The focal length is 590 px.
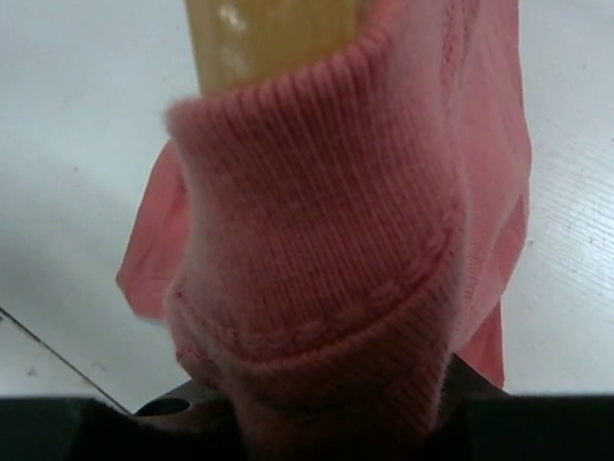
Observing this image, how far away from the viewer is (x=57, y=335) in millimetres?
454

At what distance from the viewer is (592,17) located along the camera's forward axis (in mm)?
392

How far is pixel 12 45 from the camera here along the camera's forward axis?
0.529 m

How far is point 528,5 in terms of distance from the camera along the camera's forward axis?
0.407 m

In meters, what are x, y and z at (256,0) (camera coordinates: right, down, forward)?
(-0.005, -0.023, 0.058)

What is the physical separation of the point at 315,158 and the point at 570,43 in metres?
0.404

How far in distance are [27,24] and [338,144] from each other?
0.560 metres

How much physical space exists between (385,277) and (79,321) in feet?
1.420

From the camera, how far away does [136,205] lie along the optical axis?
0.459 metres

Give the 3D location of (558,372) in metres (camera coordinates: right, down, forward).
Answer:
(0.155, 0.088, 0.350)

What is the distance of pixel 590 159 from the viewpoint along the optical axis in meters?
0.371

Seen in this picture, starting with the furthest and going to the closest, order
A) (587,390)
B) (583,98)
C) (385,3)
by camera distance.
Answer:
(583,98) > (587,390) > (385,3)

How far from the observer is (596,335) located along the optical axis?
348 mm

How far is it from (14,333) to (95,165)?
0.139m

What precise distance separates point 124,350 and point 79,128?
183mm

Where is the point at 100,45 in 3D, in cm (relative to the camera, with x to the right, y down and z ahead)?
(-17.1, -15.4, 50.4)

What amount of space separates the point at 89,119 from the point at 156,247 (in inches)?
5.13

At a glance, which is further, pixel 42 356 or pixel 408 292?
pixel 42 356

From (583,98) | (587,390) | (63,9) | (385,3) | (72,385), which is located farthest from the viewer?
(63,9)

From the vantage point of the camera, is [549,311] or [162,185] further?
[162,185]

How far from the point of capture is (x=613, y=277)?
352mm

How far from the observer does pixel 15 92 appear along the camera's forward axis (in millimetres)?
516
